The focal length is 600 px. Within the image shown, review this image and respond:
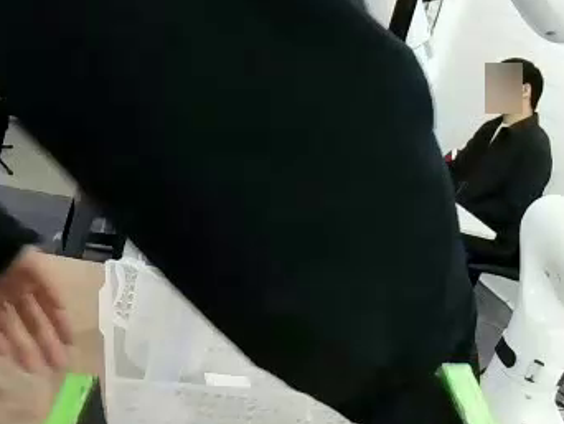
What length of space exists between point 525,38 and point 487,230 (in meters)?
2.195

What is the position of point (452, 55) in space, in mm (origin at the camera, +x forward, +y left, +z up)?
(4368, -1320, 1208)

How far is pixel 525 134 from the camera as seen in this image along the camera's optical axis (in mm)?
2248

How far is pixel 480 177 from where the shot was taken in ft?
7.493

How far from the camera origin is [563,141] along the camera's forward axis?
3.263 m

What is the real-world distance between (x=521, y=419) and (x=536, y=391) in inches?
1.88

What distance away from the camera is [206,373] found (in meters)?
0.625

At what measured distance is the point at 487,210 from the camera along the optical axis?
2229 mm

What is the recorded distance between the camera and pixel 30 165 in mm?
3500

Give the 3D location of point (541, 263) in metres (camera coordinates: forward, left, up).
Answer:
(0.765, -0.357, -0.069)

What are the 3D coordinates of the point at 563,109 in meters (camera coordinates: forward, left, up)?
(3.280, -1.693, 0.616)

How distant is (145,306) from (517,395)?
0.513 m

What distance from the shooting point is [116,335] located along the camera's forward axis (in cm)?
56.0

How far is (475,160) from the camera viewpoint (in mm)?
2351

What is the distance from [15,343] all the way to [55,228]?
250.0 centimetres

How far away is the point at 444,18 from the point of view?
14.814ft

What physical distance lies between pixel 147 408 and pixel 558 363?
22.19 inches

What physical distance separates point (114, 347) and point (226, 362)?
16.0cm
